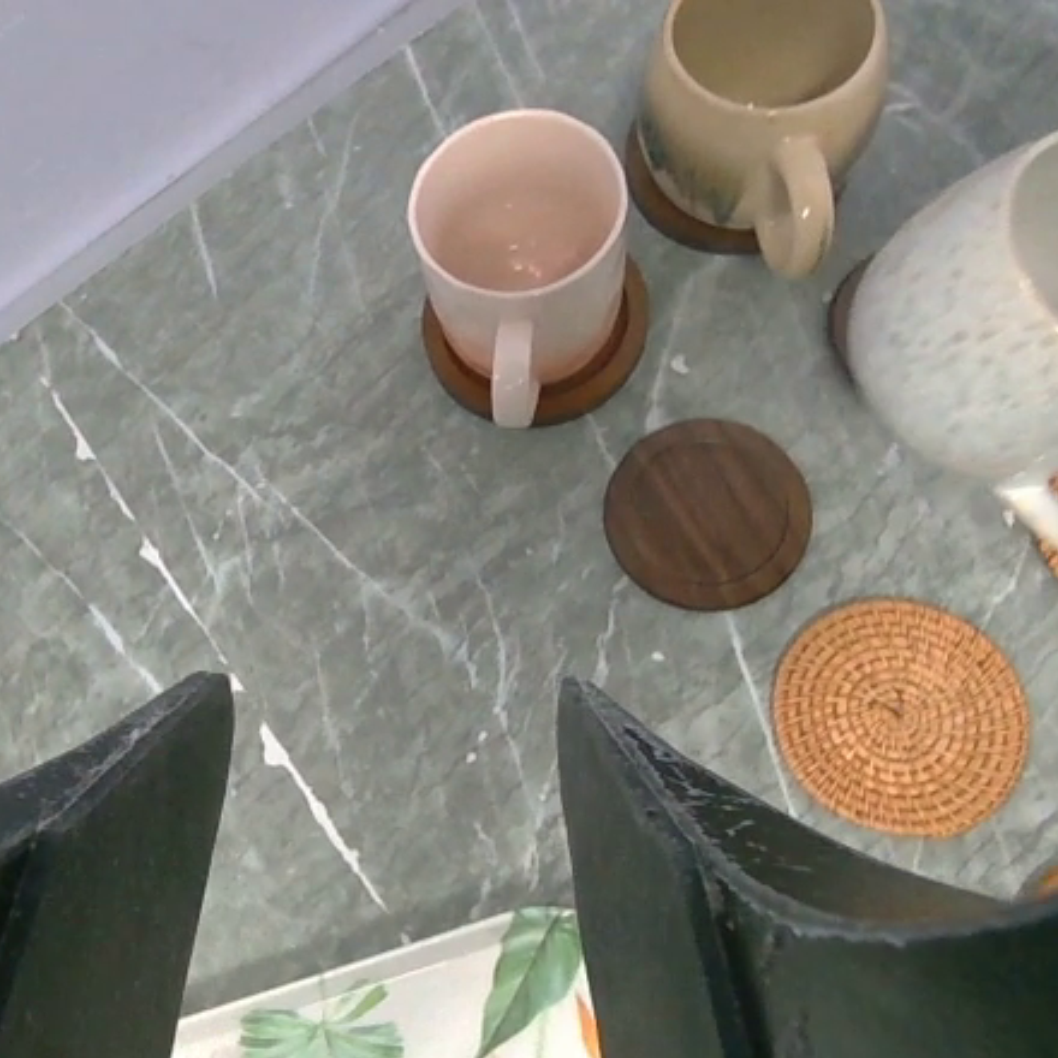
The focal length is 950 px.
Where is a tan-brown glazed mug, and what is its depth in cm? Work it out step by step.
Location: (813, 61)
Opposite edges: (640, 138), (869, 138)
Size in the image = 869 − 640 = 229 px
Real size ≈ 9.3 cm
Distance from the camera = focal length × real size / size in the image = 950 × 9.3 / 229 = 38.6 cm
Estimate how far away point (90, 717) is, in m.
0.456
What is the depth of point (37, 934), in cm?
7.8
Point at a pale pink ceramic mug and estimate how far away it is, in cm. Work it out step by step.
Location: (515, 210)
Opposite edges: (491, 115), (567, 374)
Size in the image = √((567 − 491)² + (374 − 115)²) = 270 px
Real size ≈ 11.1 cm
Distance from the camera = focal length × real size / size in the image = 950 × 11.1 / 270 = 39.1 cm
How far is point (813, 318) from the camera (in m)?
0.441
